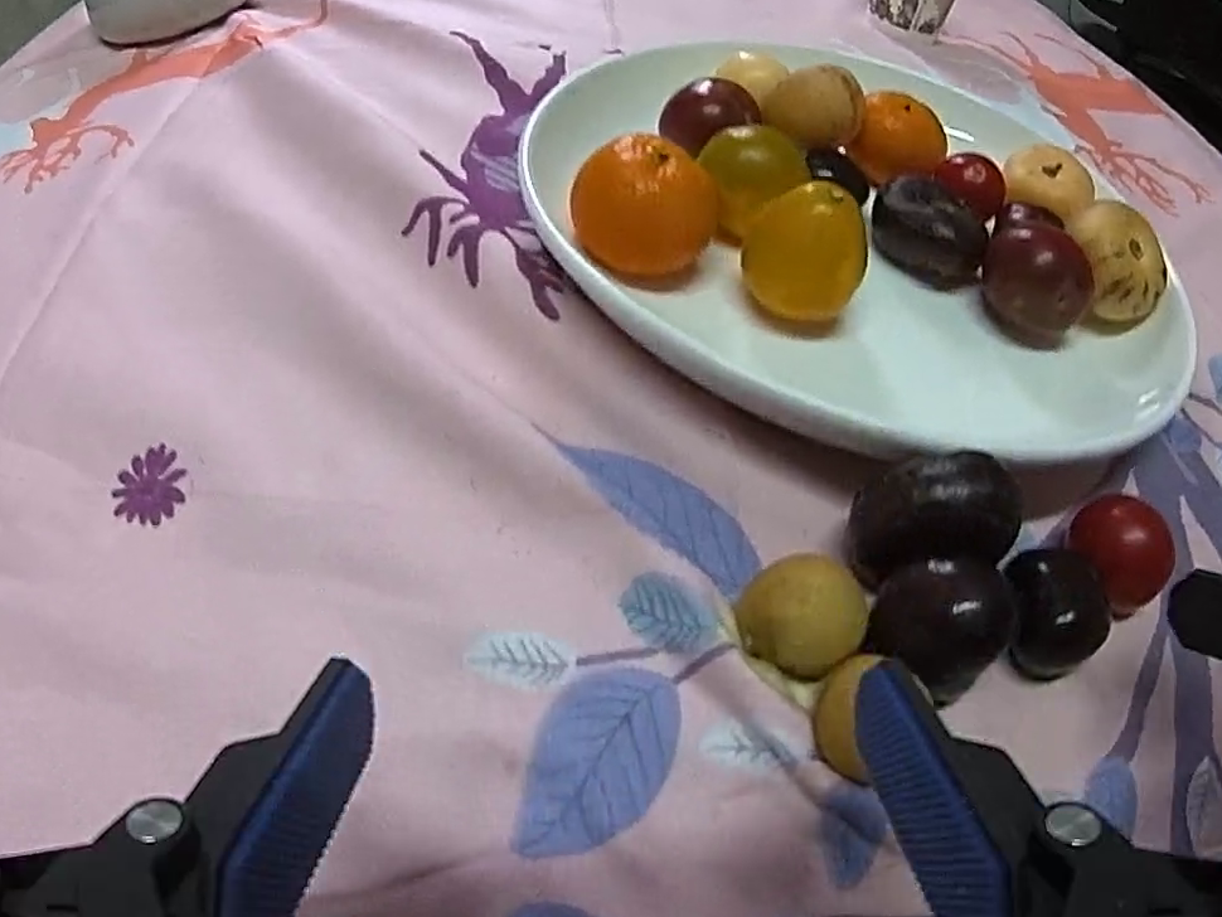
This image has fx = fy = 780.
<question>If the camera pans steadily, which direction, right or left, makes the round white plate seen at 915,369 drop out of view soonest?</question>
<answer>left</answer>
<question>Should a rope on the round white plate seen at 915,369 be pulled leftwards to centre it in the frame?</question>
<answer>yes</answer>
